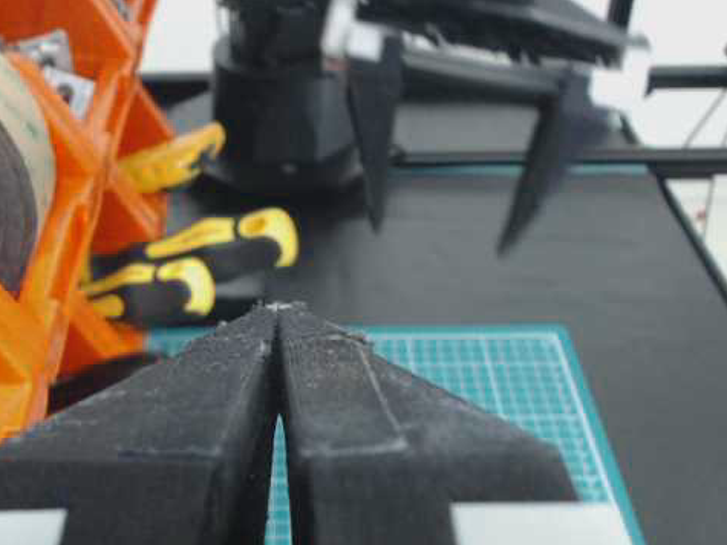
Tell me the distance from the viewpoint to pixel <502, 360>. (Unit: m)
Its depth is about 0.630 m.
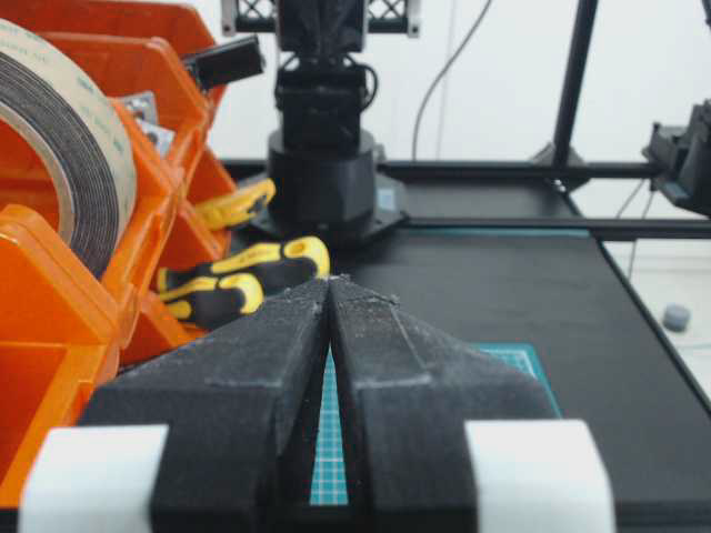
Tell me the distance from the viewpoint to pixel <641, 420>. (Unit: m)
Its depth is about 0.545 m.
